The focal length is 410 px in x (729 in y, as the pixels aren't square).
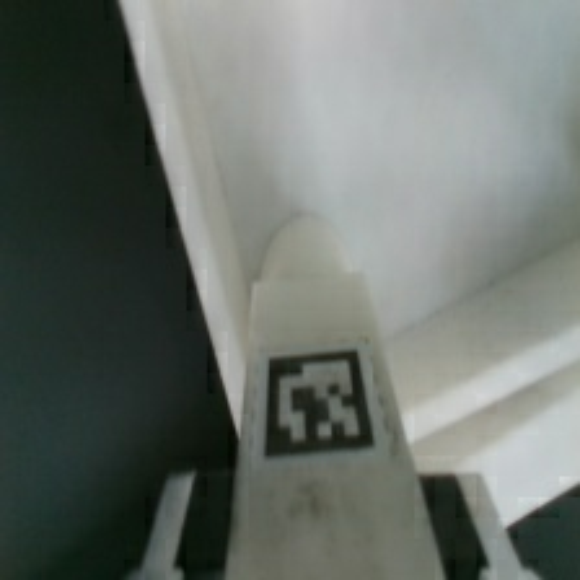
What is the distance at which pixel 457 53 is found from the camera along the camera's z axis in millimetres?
122

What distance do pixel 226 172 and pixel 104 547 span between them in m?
0.107

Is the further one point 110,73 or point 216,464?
point 216,464

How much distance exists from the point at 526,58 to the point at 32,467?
0.192 metres

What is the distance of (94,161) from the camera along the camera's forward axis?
13.1 cm

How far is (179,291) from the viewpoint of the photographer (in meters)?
0.142

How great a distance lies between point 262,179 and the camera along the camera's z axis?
13.1 centimetres

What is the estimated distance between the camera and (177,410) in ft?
0.504

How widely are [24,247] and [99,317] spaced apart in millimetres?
27

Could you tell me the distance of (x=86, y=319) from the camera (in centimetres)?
14.4

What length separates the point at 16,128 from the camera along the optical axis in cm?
12.8

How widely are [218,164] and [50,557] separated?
4.84 inches

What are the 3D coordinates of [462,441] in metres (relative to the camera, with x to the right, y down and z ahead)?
(0.054, 0.028, 0.133)

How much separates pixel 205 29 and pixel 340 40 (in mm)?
40

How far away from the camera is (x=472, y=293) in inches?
5.56

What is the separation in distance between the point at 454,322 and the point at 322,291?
6.3 centimetres

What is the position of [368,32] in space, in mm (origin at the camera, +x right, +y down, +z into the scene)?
(22, -42, 121)

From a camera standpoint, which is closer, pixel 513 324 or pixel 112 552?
pixel 513 324

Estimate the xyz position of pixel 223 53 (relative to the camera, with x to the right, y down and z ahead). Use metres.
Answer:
(-0.021, -0.039, 0.122)

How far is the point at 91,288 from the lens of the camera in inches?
5.55
